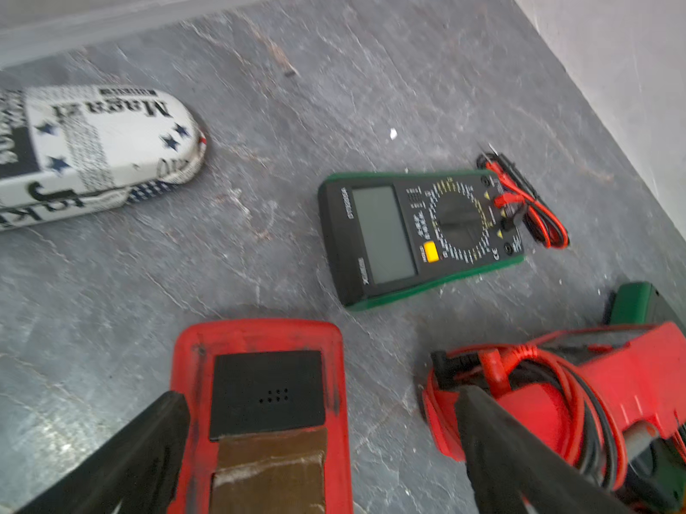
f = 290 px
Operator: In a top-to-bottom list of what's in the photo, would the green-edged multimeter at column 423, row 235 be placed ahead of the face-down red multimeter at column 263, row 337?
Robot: yes
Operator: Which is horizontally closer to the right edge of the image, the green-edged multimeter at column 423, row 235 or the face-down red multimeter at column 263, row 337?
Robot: the green-edged multimeter
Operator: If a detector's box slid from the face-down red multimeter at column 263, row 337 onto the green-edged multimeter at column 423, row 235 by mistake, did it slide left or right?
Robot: right
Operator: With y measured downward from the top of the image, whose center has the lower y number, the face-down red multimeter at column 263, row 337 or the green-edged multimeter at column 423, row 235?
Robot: the green-edged multimeter
